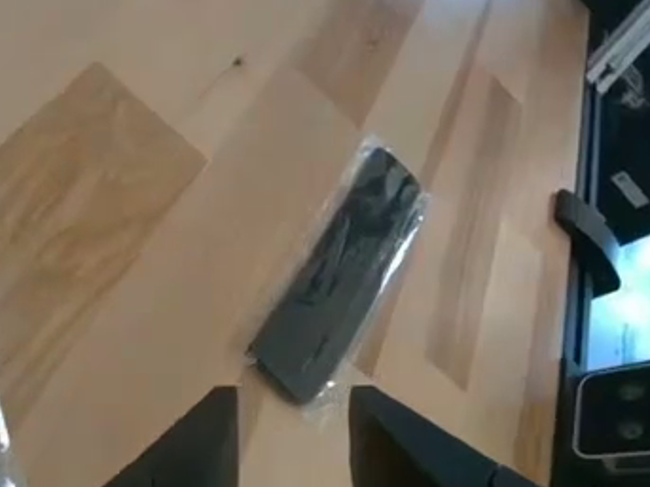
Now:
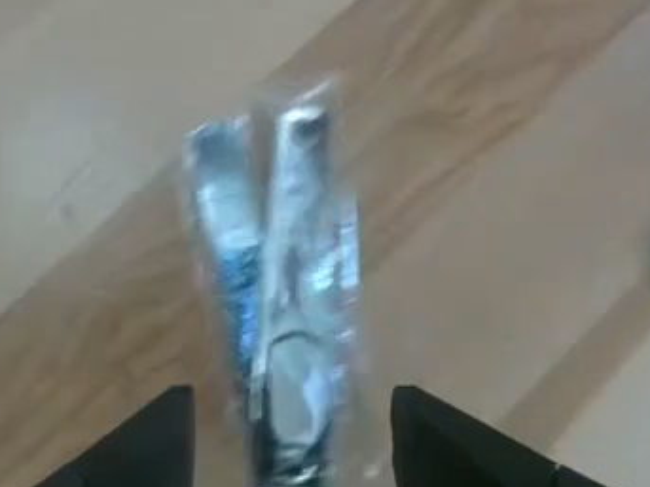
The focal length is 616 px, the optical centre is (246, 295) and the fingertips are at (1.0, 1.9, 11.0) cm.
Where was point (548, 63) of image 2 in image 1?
[133, 225]
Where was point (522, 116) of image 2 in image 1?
[121, 268]
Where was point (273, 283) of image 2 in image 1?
out of view
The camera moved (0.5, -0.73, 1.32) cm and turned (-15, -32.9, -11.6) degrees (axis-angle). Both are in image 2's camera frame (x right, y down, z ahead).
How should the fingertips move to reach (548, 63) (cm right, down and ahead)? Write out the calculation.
Match in image 1: (133, 225)
Lens distortion: small, but the parallax is too slight for a reliable depth
Depth ~ 13.8 cm
Right of the camera = (x - centre x) * depth / focal length = (548 - 246) * 13.8 / 616 = 6.8 cm
Down from the camera = (y - centre y) * depth / focal length = (63 - 295) * 13.8 / 616 = -5.2 cm
From the fingertips = (right, down, depth) - fingertips = (6.8, -5.2, 13.8) - (1.0, 1.9, 11.0) = (5.8, -7.1, 2.8) cm
Between the fingers? no
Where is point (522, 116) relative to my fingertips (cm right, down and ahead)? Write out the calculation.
Match in image 1: (121, 268)
Lens distortion: small
Without the rotation = (121, 268) rotated by (15, 32.9, 11.6) degrees = (518, 102)
Shift in y = 102 - 116 = -14 px
Pixels from centre = 102 - 295 = -193 px
Depth = (focal length * move down - pixels from centre * move ahead) / shift = (616 * (-0.73) - (-193) * 1.32) / (-14) = (-449.68 - (-254.76)) / (-14) = -194.92 / (-14) = 13.9 cm
Right of the camera = (x - centre x) * depth / focal length = (522 - 246) * 13.9 / 616 = 6.2 cm
Down from the camera = (y - centre y) * depth / focal length = (116 - 295) * 13.9 / 616 = -4.0 cm
From the fingertips = (right, down, depth) - fingertips = (6.2, -4.0, 13.9) - (1.0, 1.9, 11.0) = (5.2, -5.9, 2.9) cm
Between the fingers? no
